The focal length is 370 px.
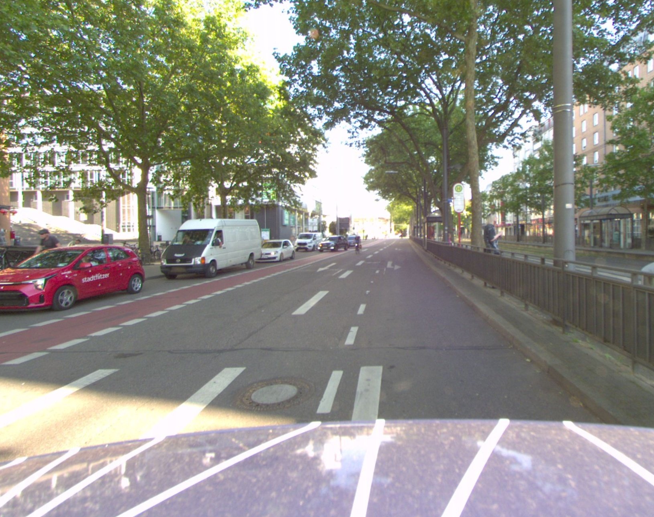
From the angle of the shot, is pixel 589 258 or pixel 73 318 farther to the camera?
pixel 589 258

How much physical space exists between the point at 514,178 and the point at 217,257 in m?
40.8

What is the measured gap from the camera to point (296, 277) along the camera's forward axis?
49.8 ft

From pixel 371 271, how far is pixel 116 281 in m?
9.39

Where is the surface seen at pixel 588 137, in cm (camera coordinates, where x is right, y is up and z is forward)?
(3936, 1807, 4891)

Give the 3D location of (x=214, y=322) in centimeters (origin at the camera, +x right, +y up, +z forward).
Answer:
(-221, -127, 796)

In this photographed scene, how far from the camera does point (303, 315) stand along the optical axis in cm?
798

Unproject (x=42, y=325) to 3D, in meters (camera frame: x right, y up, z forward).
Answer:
(-5.74, -1.34, 8.59)

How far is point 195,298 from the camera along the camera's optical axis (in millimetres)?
11120

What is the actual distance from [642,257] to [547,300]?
19047 millimetres

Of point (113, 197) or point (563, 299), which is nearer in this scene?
point (563, 299)

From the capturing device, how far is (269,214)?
61.0 metres

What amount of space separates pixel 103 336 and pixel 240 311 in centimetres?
254

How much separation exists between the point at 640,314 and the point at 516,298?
3.46m

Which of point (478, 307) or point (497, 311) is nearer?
point (497, 311)

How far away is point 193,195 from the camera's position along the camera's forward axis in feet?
125

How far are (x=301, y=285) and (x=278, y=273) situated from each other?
14.8 ft

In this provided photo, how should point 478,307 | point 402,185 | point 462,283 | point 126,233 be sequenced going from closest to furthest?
point 478,307 < point 462,283 < point 402,185 < point 126,233

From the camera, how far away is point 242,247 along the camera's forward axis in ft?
60.3

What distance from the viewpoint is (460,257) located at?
1158 centimetres

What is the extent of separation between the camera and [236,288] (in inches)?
511

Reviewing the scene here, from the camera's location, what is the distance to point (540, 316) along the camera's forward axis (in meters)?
5.22

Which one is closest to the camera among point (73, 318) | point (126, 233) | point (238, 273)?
point (73, 318)
